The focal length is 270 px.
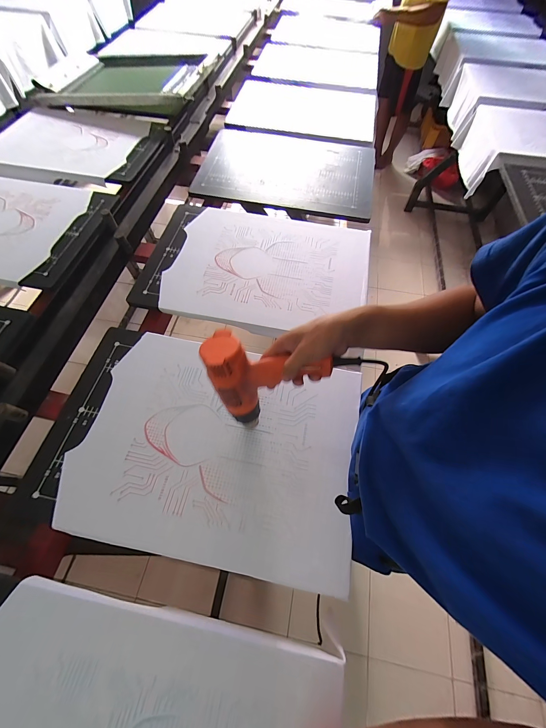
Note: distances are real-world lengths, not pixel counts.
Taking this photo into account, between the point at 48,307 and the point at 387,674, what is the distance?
5.570 feet

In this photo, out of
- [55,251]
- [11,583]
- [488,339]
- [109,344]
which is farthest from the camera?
[55,251]

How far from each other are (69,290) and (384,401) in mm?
816

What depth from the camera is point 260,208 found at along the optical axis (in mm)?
912

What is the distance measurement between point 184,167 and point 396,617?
6.695 ft

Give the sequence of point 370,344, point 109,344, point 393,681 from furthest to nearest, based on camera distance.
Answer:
point 393,681
point 109,344
point 370,344

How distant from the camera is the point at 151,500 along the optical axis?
1.588 feet

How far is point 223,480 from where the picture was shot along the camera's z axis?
503 millimetres

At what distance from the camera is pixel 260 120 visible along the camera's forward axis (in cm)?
151.5

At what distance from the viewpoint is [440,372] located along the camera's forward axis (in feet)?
1.017

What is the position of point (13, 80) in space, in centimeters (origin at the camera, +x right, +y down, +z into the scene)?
(-157.9, -172.3, 166.0)

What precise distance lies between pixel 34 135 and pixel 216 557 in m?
1.607

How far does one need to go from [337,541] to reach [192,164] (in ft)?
4.169

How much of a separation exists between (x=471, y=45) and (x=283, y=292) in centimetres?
221.2

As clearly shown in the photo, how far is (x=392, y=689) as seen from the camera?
39.52 inches

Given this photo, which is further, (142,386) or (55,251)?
(55,251)

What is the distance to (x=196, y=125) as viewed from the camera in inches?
46.18

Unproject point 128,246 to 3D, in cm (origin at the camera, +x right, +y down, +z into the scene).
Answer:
(-40.3, -32.6, 75.9)

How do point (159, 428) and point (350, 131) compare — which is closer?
point (159, 428)

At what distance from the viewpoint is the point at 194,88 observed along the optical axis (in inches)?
43.38

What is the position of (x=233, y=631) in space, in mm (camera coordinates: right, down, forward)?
(-60, 404, 412)

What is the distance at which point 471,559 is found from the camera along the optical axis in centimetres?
22.9
